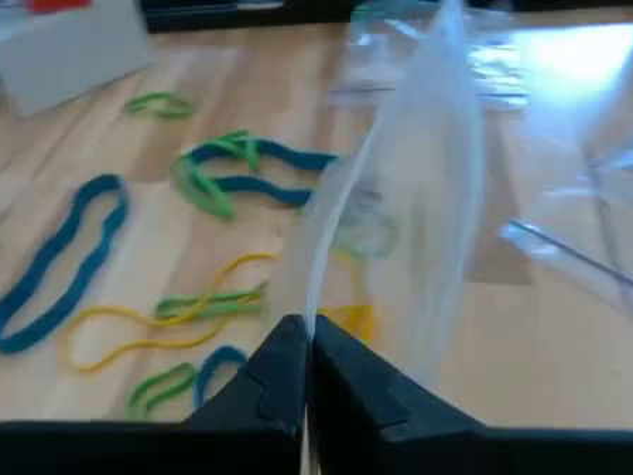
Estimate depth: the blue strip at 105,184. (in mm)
378 mm.

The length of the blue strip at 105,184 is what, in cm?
15.4 cm.

